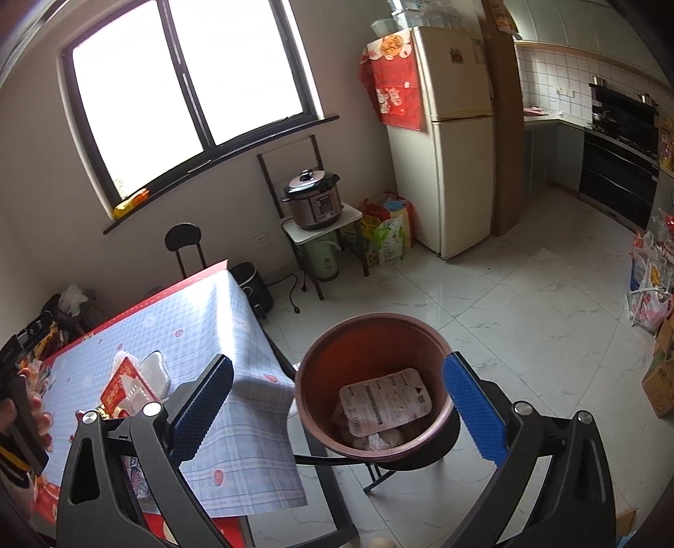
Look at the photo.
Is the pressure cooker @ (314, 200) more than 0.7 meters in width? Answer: no
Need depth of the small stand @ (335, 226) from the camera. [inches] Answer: It's 51.4 inches away.
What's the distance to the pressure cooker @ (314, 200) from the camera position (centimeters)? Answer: It's roughly 119.6 centimeters from the lens.
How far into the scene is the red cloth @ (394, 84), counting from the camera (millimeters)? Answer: 1062 millimeters or so.
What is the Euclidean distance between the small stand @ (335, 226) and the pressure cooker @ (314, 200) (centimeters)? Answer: It comes to 18.3 centimeters.
